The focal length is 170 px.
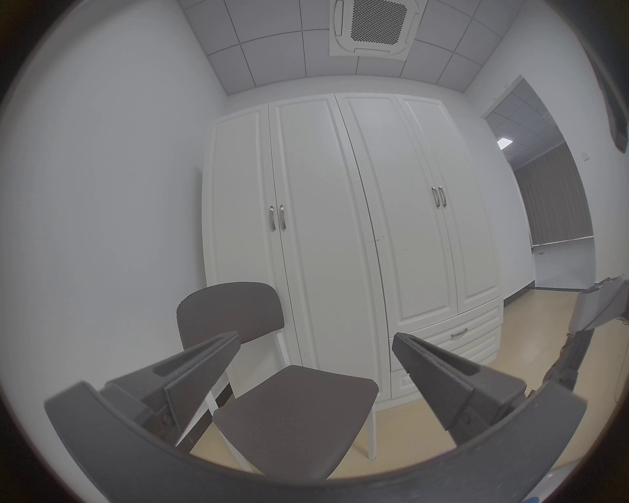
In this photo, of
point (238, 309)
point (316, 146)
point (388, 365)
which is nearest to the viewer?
point (238, 309)

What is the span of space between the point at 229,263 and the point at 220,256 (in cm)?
5.9

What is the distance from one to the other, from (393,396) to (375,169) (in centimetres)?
113.7

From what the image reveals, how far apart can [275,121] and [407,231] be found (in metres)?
0.90

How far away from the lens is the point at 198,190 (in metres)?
1.04

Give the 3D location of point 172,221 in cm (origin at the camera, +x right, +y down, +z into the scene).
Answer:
(-80.4, -17.3, 78.1)

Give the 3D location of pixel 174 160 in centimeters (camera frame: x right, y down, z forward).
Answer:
(-87.1, -56.8, 78.8)

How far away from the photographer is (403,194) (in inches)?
28.58

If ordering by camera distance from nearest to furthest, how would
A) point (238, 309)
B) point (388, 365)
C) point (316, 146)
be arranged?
point (238, 309)
point (388, 365)
point (316, 146)

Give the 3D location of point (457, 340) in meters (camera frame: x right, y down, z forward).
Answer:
(0.743, 0.461, 0.650)

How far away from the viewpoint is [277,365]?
670mm

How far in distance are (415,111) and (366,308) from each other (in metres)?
1.20

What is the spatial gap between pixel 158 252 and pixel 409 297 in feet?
3.99

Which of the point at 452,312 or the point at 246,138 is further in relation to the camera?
the point at 246,138

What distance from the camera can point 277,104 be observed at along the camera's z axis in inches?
31.15

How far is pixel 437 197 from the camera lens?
71.8cm

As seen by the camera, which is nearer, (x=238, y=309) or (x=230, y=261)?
(x=238, y=309)

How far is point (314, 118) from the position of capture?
77.4 centimetres

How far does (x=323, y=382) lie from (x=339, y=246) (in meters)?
0.52

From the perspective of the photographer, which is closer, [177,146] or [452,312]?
[452,312]

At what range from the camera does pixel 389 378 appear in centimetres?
65.7

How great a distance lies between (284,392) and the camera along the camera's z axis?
433mm

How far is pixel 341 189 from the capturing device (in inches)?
28.95
